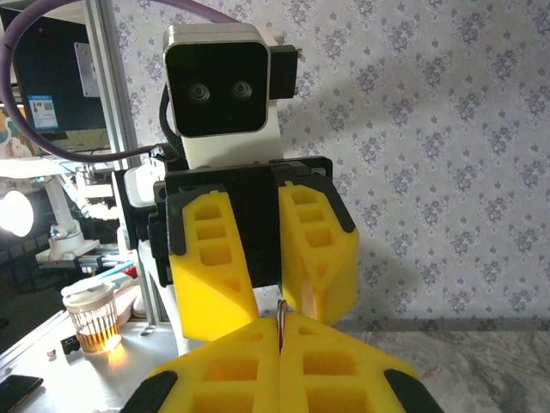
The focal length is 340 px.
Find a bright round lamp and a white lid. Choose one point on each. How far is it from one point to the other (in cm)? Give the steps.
Bright round lamp: at (15, 208), depth ≈ 95.3 cm
White lid: at (87, 294), depth ≈ 65.2 cm
Offset in the image plane ≈ 41.2 cm
Depth offset = 95.3 - 65.2 = 30.1 cm
Distance = √(offset in the image plane² + depth offset²) = √(41.2² + 30.1²) = 51.0 cm
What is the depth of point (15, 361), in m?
0.679
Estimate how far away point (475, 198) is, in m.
0.635
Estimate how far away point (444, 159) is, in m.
0.626
